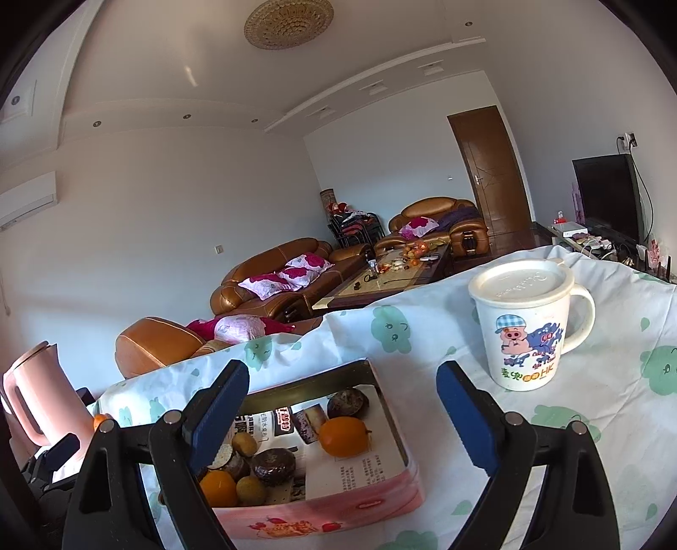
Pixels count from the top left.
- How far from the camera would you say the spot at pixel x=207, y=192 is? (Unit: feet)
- 8.7 feet
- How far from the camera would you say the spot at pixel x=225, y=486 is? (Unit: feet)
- 0.5 feet
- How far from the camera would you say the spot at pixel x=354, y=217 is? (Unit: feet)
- 13.5 feet
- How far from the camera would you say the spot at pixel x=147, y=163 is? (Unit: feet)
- 6.4 feet
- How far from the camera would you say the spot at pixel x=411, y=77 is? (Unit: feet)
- 9.4 feet
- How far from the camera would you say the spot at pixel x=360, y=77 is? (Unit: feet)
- 8.8 feet
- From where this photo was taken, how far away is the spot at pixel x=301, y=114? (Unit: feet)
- 11.1 feet
